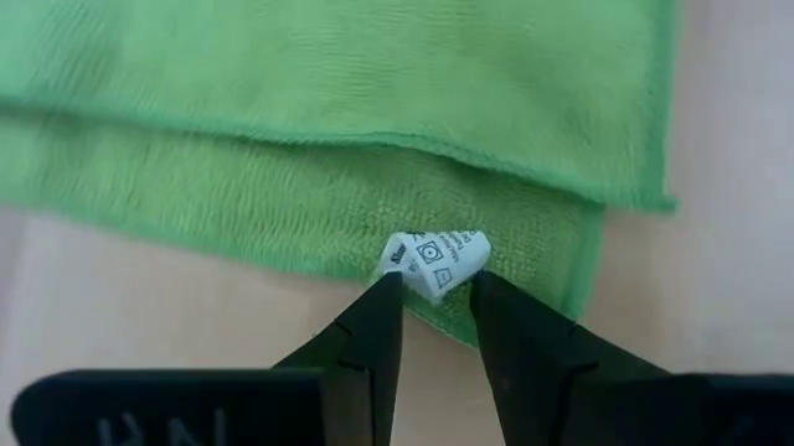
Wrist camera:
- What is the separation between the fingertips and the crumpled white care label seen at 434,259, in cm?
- 1.2 centimetres
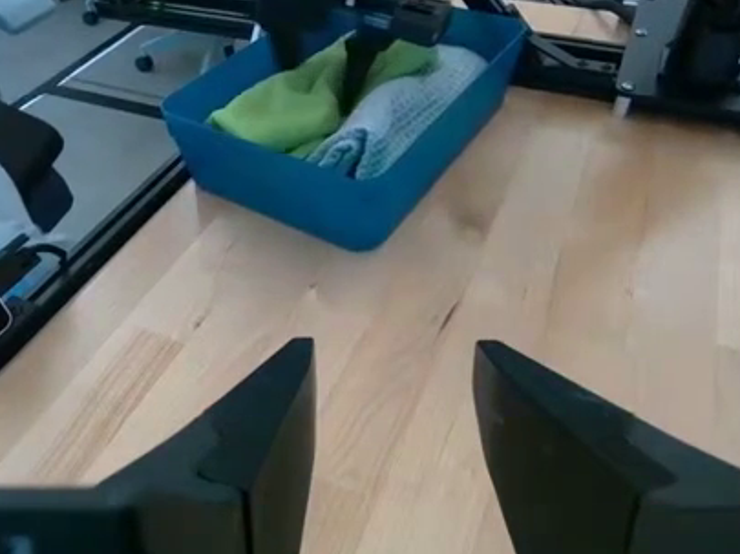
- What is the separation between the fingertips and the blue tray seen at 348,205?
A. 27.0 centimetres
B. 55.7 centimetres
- A
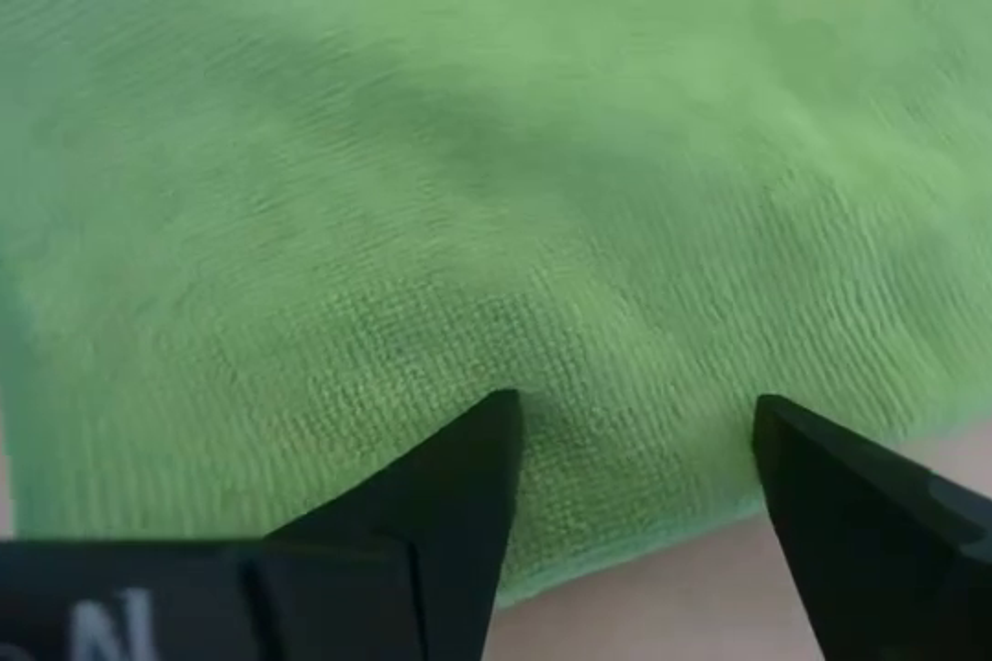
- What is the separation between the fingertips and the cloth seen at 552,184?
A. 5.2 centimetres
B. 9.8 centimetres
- A
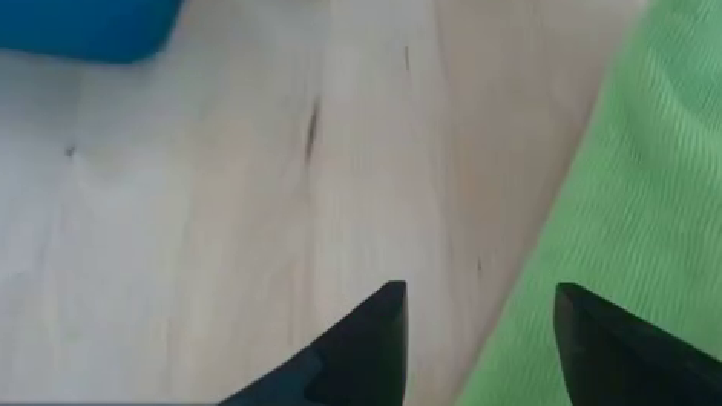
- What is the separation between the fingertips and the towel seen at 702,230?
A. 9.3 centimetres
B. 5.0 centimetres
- A
